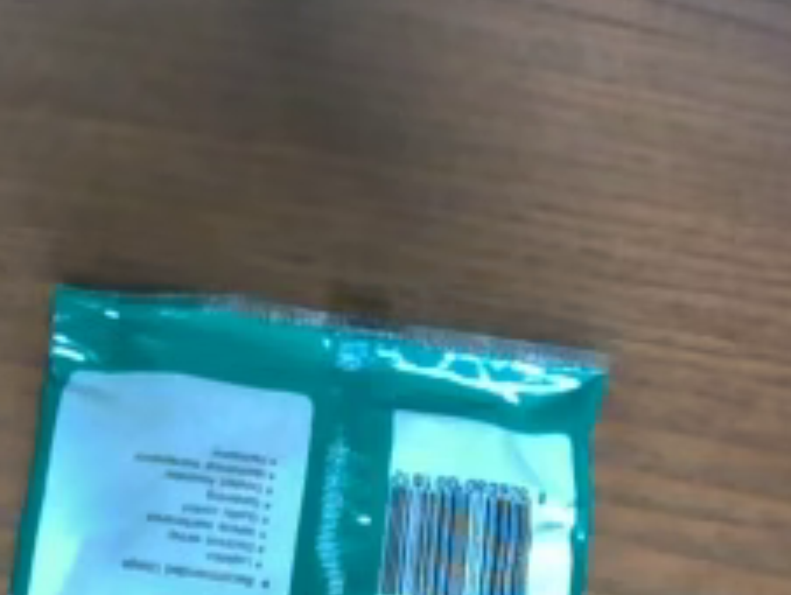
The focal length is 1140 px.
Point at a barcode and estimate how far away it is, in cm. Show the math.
Pixel: (456, 519)
Edge pixels: (387, 533), (527, 549)
Apparent span = sqrt((527 - 387)^2 + (549 - 533)^2) = 141 px
True span: about 3.4 cm
Depth = focal length * true span / apparent span = 1140 * 3.4 / 141 = 27.5 cm
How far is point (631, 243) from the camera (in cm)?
32.2
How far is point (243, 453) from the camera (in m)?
0.271
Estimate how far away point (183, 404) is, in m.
0.273
